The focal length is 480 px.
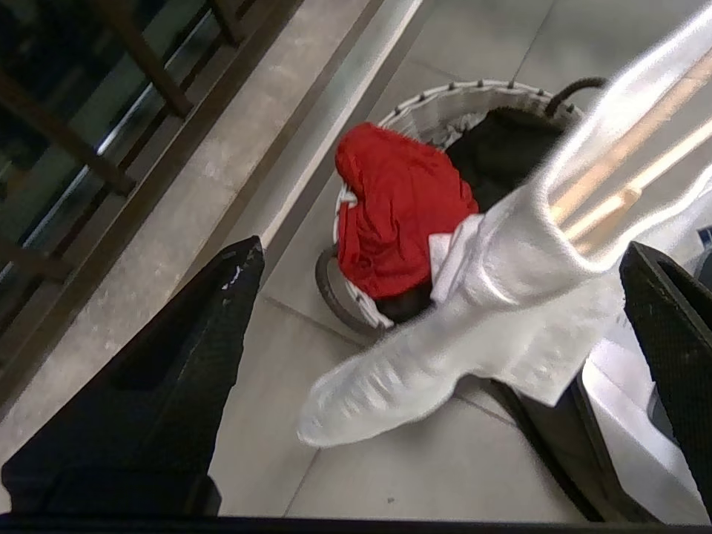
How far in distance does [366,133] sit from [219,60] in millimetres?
284

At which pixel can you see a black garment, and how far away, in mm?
(503, 148), 619 mm

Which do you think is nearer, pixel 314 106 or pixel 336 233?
pixel 336 233

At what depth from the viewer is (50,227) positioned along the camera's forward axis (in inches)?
25.31

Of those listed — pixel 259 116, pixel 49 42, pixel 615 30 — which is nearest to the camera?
pixel 49 42

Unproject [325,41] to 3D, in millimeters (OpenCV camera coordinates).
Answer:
(-46, -359, 777)

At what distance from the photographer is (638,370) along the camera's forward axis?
0.596 meters

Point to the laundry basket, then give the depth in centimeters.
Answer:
(460, 93), 65.2 centimeters

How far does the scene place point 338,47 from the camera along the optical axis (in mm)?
774

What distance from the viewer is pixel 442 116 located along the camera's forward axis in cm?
69.0

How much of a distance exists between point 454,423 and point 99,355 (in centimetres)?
56.1

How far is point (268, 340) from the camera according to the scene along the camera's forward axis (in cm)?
92.5

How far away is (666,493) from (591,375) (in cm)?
16.4

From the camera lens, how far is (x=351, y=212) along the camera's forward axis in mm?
597

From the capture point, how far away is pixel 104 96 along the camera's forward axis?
0.646 m

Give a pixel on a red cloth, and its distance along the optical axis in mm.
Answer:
[391,199], 565 mm

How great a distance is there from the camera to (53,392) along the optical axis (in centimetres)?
64.8

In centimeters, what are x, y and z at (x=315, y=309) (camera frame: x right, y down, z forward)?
(-7.5, 8.2, 93.3)

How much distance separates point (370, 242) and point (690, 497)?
0.498 m

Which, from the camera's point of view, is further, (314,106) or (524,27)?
(524,27)
